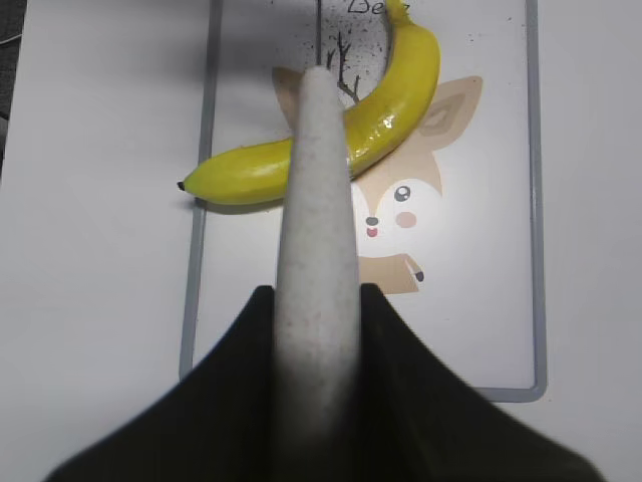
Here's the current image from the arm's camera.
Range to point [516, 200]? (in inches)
approx. 12.3 in

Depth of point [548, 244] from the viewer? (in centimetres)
approx. 31.1 cm

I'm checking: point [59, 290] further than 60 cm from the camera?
nope

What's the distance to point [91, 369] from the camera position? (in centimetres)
approx. 30.1 cm

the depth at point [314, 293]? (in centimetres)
approx. 9.3 cm

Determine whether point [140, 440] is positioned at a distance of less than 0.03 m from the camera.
nope

